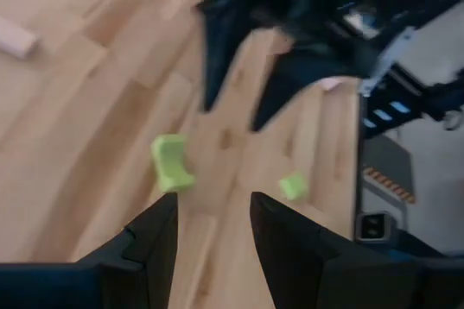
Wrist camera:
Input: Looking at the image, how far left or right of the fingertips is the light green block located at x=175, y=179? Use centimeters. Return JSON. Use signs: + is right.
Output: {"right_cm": -3.0}
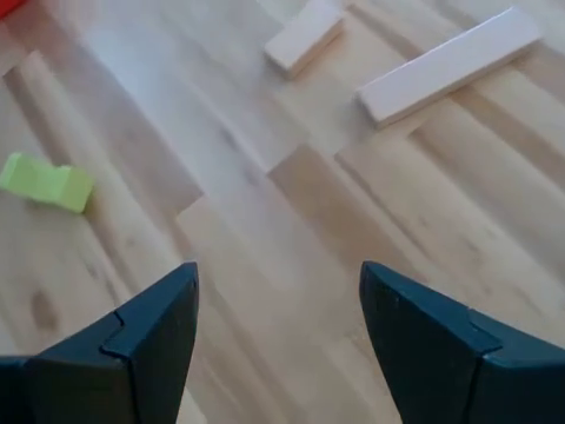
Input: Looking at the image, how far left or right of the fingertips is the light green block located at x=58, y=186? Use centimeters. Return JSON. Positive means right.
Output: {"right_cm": -15.1}
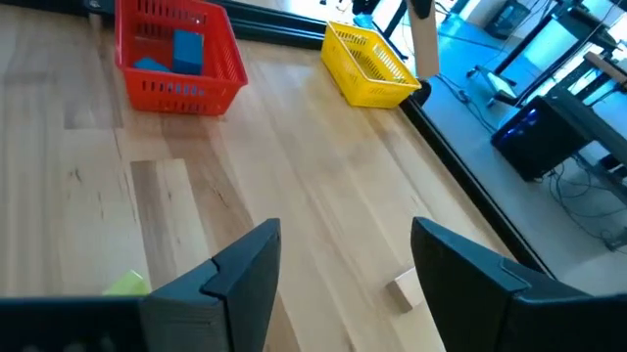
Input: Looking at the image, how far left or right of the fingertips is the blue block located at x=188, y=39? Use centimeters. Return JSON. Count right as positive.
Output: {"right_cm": -16.2}
